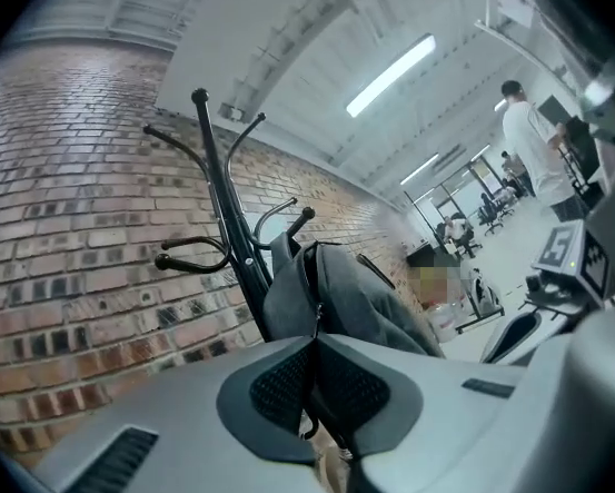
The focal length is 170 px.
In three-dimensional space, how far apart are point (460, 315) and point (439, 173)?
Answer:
Around 161 inches
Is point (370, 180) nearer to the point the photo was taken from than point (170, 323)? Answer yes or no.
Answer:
No
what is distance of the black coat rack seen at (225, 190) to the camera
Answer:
Around 12 inches
